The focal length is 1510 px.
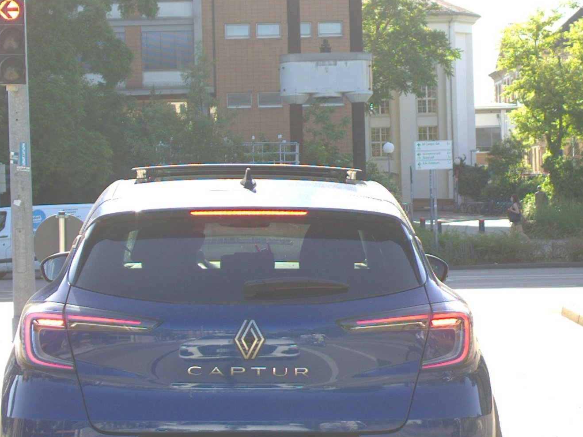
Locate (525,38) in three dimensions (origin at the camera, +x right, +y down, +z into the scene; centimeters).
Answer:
(1224, -938, 7908)

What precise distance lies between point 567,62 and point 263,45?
15965 millimetres

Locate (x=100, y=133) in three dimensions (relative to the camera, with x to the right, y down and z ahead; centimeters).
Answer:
(-687, -305, 5452)

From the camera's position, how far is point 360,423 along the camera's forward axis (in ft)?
16.0

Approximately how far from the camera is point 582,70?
7539cm

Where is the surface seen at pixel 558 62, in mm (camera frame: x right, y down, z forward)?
(13271, -7744, 75210)

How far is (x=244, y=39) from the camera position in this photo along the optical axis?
79.4 m

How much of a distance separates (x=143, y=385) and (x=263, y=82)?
74.9 m

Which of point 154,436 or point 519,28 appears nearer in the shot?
point 154,436

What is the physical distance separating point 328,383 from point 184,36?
75571 mm

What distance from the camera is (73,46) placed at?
53452 millimetres

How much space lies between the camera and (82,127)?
181 ft

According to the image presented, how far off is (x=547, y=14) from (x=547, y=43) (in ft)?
6.11

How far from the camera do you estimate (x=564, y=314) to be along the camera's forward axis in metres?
17.8

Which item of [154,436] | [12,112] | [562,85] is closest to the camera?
[154,436]

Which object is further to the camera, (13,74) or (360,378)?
(13,74)

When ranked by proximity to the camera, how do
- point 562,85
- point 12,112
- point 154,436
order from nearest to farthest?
point 154,436
point 12,112
point 562,85

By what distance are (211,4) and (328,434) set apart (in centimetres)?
7557

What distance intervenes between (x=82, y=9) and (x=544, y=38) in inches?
994

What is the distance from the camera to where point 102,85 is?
6405 cm

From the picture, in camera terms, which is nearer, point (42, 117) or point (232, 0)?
point (42, 117)

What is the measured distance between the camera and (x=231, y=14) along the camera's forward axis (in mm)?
79377

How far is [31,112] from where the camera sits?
5231cm
